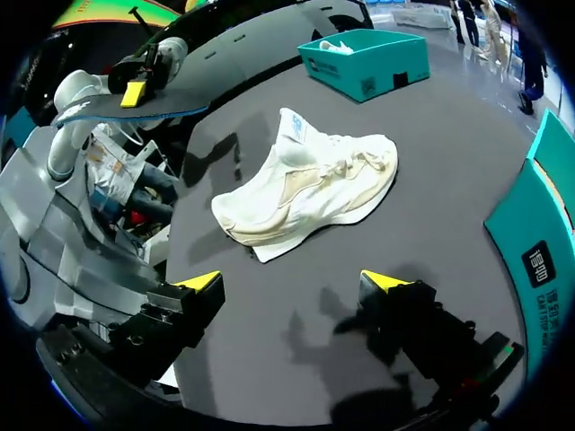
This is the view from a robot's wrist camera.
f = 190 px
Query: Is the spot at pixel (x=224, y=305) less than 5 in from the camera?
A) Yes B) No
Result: B)
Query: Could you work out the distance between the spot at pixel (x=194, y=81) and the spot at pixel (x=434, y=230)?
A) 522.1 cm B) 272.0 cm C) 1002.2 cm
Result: B)
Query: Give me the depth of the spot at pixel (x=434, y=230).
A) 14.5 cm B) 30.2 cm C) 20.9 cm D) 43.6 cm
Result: C)
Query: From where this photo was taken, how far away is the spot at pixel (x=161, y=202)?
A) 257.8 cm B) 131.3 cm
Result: B)
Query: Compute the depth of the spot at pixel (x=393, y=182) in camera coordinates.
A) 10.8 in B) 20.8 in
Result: A)
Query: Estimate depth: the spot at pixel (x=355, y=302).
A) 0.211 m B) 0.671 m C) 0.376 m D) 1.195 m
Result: A)
